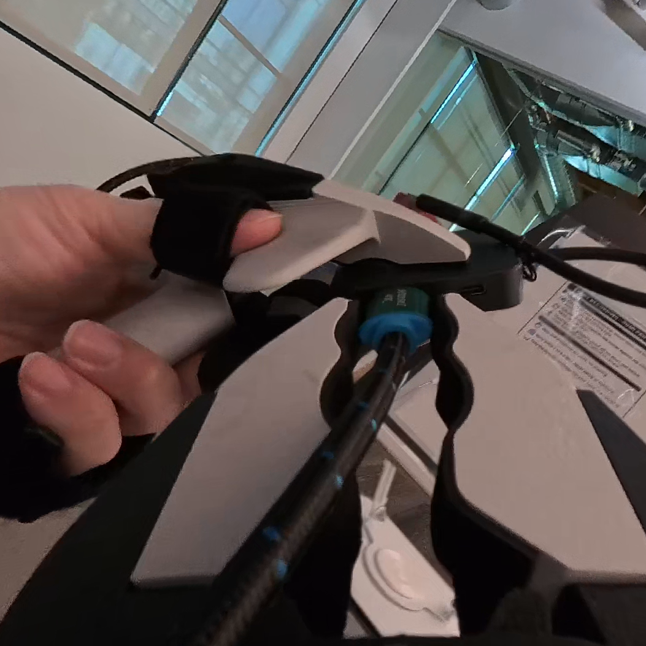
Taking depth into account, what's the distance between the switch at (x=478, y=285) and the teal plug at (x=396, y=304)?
Around 1.3 inches

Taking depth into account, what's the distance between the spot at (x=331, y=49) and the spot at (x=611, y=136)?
Around 83.0 inches

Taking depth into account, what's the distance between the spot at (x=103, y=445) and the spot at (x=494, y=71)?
Around 198.1 inches

